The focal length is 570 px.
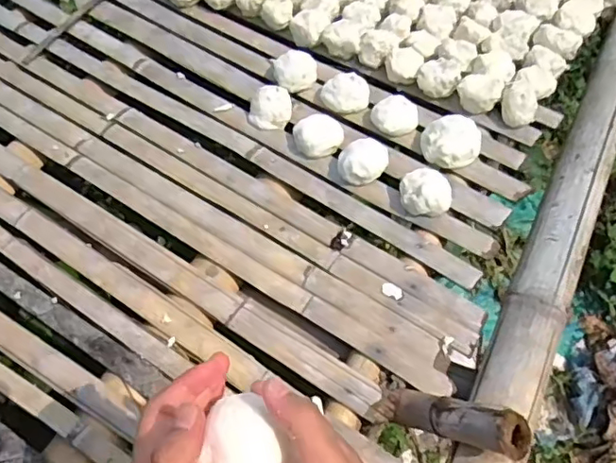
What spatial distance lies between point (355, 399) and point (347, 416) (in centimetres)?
2.4

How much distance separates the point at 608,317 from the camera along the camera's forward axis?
1510mm

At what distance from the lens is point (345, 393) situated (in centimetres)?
74.1

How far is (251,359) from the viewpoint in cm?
76.2

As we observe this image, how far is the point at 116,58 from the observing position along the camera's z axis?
109.2 centimetres

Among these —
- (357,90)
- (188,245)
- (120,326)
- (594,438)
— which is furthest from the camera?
(594,438)

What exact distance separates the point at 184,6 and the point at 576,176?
32.04 inches

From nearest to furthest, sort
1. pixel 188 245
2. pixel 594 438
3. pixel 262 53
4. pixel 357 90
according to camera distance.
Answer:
pixel 188 245 < pixel 357 90 < pixel 262 53 < pixel 594 438

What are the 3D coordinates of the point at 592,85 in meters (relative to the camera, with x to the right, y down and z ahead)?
(0.507, -0.260, 1.026)

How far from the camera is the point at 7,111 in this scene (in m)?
1.019

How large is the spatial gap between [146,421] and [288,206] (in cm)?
58.9

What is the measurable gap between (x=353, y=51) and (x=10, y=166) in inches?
25.10

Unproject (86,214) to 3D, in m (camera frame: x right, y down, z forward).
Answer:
(-0.353, -0.026, 0.894)

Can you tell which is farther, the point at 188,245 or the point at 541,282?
the point at 188,245

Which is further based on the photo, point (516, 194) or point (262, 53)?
point (262, 53)

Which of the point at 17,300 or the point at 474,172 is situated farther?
the point at 474,172

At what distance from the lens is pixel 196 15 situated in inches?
44.98

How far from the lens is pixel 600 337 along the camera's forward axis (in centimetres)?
149.3

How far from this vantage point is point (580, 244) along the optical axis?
0.821 m

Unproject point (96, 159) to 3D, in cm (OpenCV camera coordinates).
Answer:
(-35.8, -12.3, 95.1)

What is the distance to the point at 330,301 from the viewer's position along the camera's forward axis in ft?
2.666

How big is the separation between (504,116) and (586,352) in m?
0.809

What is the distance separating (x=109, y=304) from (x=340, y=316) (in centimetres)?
33.2
